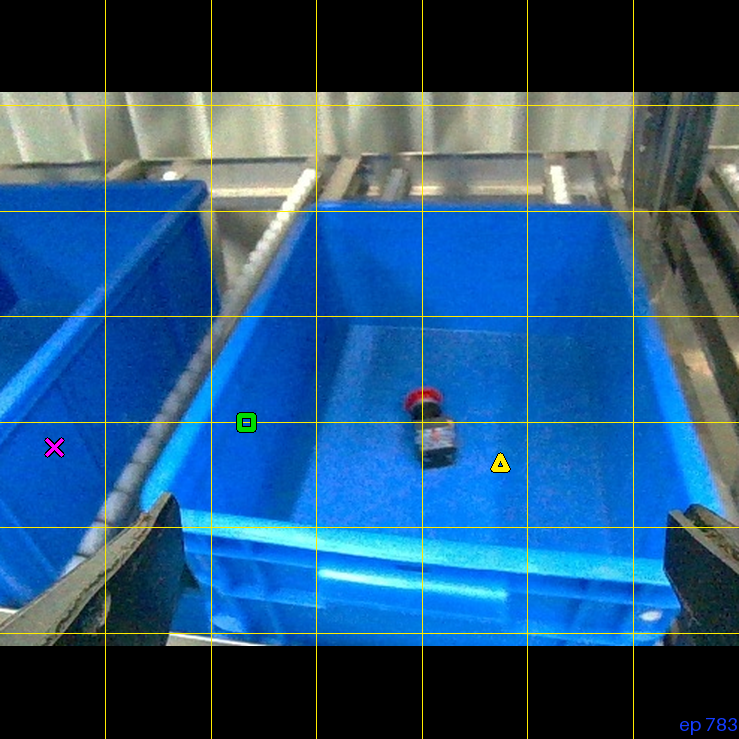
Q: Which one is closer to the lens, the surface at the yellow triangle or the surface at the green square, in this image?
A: The surface at the green square.
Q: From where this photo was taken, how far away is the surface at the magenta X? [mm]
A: 481 mm.
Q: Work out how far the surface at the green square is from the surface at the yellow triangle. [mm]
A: 247 mm.
